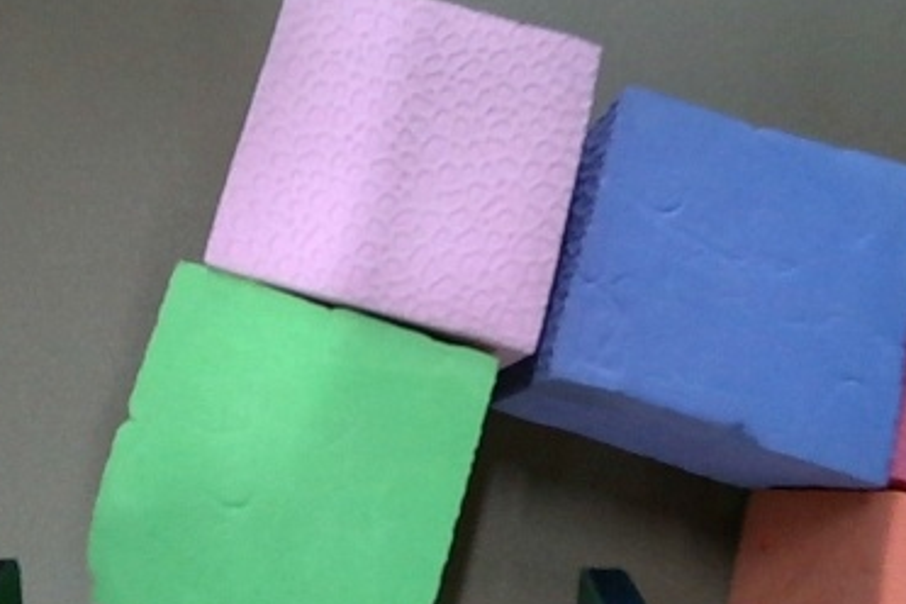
How wide is the pink block at (398, 186) where the fingers would close on it in centimetres? Round it.
Answer:
approximately 6 centimeters
distance the green block at (291, 461) and the pink block at (398, 186)
Answer in centimetres. Round it.
Answer:
approximately 5 centimeters
Tell me how far into the scene the green block at (291, 461) sits, measured from the camera. Answer in centimetres. Round it.
Answer:
approximately 16 centimeters
